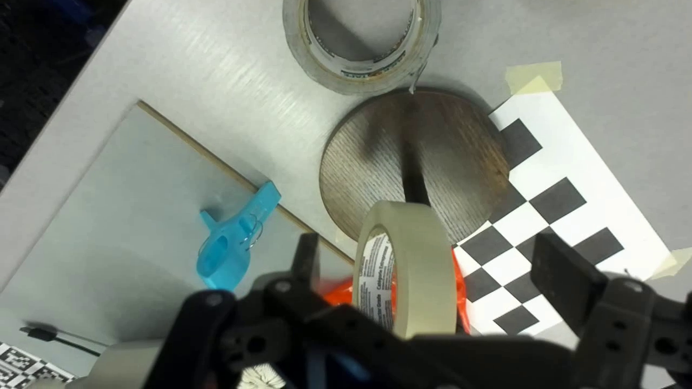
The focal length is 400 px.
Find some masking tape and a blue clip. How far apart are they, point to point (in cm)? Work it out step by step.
Masking tape: at (534, 77), depth ≈ 32.5 cm
Blue clip: at (224, 252), depth ≈ 31.5 cm
Offset across the image ≈ 28.8 cm
Depth offset = 32.5 - 31.5 = 1.0 cm
Total distance = √(offset across the image² + depth offset²) = √(28.8² + 1.0²) = 28.8 cm
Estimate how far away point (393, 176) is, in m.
0.37
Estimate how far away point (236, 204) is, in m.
0.40
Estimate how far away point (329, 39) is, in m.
0.32
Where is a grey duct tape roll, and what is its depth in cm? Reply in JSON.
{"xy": [354, 77], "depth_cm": 28.6}
